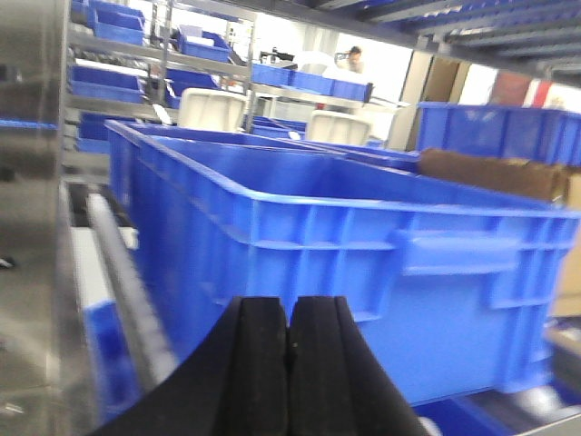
how far past the point at <304, 169> is the point at <198, 114>, depth-wise
Answer in centimeters. Reply in plain English. The point at <198, 114> is farther from the camera than the point at <304, 169> by 162.6 cm.
Checking: how far is the point at <198, 114> from the point at <495, 346> in centimeters? Reply in plain English. A straight line from the point at <198, 114> to the point at <495, 346> would be 213.8 cm long.
Do you think the point at <237, 170> or the point at <495, 364> is closer to the camera? Reply in plain English. The nearer to the camera, of the point at <237, 170> and the point at <495, 364>, is the point at <495, 364>.
